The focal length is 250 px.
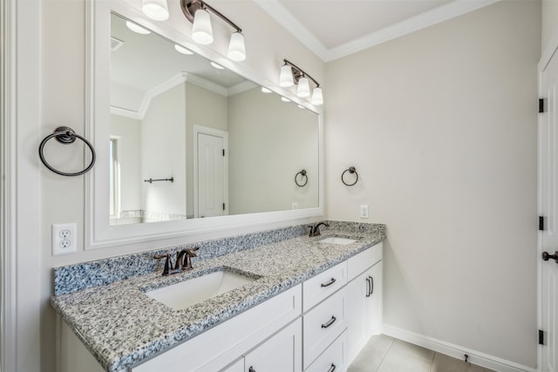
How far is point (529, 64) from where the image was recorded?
65.0 inches

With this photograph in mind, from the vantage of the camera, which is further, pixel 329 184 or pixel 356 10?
pixel 329 184

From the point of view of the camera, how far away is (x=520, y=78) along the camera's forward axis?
1.68 m

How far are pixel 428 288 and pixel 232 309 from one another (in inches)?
72.2

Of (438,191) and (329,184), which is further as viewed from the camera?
(329,184)

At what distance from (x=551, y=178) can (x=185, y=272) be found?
2.05 metres

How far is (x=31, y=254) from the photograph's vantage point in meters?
0.87

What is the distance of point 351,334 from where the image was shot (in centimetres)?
172

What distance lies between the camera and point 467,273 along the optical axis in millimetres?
1857

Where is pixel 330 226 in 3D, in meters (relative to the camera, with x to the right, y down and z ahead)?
(0.51, 0.41, 2.47)

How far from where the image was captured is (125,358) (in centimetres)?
58

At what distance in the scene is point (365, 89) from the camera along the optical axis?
2330mm

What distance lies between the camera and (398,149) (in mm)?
2145

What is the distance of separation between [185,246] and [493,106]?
224cm

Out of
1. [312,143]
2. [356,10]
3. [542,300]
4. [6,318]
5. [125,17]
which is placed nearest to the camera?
[6,318]

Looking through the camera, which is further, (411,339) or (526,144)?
(411,339)

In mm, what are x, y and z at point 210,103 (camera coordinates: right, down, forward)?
(-423, -512, 1544)

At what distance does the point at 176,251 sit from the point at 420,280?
1.90 meters

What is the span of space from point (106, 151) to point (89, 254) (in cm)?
43

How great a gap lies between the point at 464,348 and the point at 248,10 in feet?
9.57

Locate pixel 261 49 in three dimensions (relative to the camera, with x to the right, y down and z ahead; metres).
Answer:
(-0.13, -1.01, 1.85)

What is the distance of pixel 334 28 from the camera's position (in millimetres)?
2174

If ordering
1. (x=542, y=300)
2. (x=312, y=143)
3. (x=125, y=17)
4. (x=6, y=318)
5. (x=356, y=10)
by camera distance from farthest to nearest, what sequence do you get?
(x=312, y=143) > (x=356, y=10) > (x=542, y=300) > (x=125, y=17) > (x=6, y=318)
